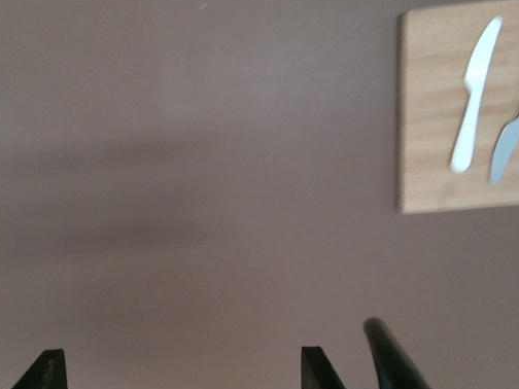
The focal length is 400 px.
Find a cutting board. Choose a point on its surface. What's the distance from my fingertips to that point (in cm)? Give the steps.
Where the fingertips would meet: pixel (183, 353), depth ≈ 16.4 cm
Cutting board: pixel (439, 36), depth ≈ 45.0 cm
Ahead = object depth - fingertip depth = 45.0 - 16.4 = 28.6 cm
Right of the fingertips ≈ 27.3 cm
Down from the fingertips ≈ -25.6 cm
Straight-line distance = sqrt(ahead^2 + right^2 + down^2) = sqrt(28.6^2 + 27.3^2 + (-25.6)^2) = 47.1 cm
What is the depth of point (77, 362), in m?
0.579
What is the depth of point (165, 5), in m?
0.463
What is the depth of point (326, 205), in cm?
51.5
